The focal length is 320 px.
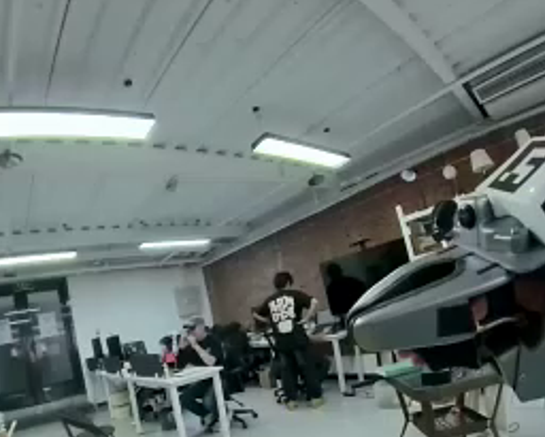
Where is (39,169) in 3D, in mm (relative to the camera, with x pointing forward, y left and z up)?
(2303, 1884, 535)

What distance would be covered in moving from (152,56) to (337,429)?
11.171ft

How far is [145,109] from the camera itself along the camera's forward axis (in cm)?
240.6

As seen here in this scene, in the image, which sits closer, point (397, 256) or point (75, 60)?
point (75, 60)

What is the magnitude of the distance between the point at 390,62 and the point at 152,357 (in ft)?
10.981

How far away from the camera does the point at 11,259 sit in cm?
294.9

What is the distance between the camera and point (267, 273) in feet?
17.931

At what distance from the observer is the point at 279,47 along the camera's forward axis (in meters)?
2.297

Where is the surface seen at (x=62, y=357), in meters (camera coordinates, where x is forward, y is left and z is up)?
(3.864, 3.130, -2.043)

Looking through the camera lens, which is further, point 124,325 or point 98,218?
point 124,325

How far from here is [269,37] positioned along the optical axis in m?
2.175

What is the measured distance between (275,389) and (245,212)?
2.795 metres

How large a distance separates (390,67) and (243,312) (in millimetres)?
4029

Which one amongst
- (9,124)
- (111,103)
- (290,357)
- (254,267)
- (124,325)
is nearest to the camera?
(9,124)

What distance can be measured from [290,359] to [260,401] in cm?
86.8

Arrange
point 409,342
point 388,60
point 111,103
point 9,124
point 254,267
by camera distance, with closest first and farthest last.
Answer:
point 409,342 < point 9,124 < point 111,103 < point 388,60 < point 254,267

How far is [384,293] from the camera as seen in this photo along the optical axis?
0.797ft

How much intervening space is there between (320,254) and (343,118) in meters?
2.238

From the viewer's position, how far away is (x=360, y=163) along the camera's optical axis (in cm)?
472.0

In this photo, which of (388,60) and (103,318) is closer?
(388,60)

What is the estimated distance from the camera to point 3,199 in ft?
8.386

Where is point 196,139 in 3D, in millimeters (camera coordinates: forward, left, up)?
(3064, 667, 755)

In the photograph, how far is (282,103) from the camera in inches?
116.34
